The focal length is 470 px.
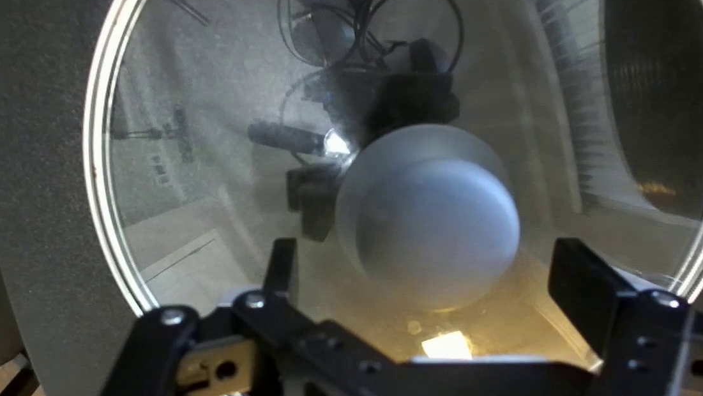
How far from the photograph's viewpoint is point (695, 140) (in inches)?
7.65

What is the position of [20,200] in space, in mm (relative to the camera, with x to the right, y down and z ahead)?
(-142, 1, 198)

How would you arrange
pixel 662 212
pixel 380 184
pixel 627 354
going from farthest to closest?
pixel 662 212 → pixel 380 184 → pixel 627 354

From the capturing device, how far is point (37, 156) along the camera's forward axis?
0.630 ft

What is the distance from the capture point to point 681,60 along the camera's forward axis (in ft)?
0.605

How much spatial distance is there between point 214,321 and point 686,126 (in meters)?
0.195

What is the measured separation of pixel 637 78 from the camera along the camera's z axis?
0.612 feet

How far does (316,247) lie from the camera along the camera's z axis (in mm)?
209

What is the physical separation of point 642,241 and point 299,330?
17.8 cm

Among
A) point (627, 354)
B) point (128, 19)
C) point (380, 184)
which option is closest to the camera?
point (627, 354)

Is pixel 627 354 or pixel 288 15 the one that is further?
pixel 288 15

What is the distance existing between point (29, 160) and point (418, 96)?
16.3 cm

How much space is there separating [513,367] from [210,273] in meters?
0.153

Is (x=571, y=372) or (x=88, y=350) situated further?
(x=88, y=350)

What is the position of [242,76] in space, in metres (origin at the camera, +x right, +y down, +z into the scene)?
(-0.043, -0.048, 0.186)

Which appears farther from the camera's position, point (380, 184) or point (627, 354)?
point (380, 184)

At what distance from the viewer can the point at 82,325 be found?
0.718 feet

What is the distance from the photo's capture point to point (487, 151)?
156 millimetres

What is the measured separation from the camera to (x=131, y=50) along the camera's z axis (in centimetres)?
18.1

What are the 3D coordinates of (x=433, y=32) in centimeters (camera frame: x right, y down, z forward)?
(3.1, -6.3, 18.1)

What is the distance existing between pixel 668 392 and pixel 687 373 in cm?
3.9

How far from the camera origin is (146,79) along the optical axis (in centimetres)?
18.5

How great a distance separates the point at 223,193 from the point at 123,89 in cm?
5.7
